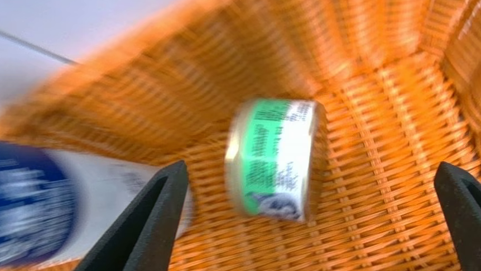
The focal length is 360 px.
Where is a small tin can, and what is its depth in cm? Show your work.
Position in the image: (277, 149)
Opposite edges: (268, 216), (282, 99)
Size in pixels = √((282 - 268)² + (216 - 99)²) = 118 px
Actual size ≈ 6.1 cm
Distance from the camera = focal length × actual size / size in pixels = 360 × 6.1 / 118 = 18.6 cm
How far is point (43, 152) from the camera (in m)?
0.148
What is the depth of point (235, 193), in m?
0.188
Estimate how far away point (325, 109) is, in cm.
23.1
